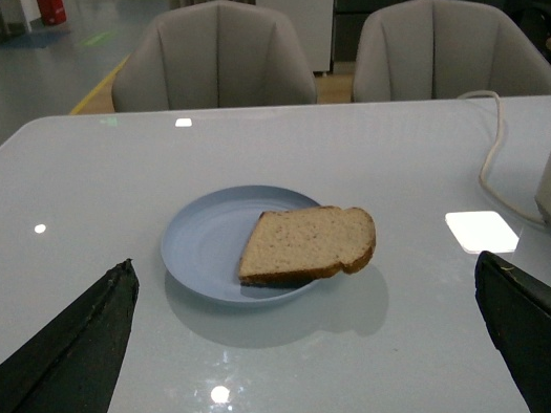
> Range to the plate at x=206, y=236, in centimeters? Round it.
Its depth is about 50cm.
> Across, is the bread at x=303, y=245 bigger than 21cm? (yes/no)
No.
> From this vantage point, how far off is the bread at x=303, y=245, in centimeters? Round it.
The bread at x=303, y=245 sits about 43cm away.
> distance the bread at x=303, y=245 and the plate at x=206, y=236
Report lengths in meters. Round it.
Estimated: 0.13m.
